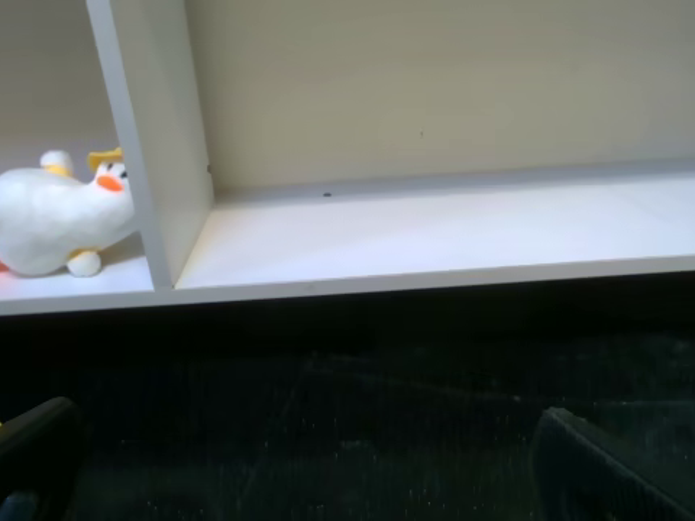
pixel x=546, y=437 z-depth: 9.5 cm
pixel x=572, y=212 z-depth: 40.0 cm
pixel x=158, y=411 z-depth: 33.3 cm
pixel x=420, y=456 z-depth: 29.4 cm
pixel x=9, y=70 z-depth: 39.6 cm
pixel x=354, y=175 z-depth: 48.7 cm
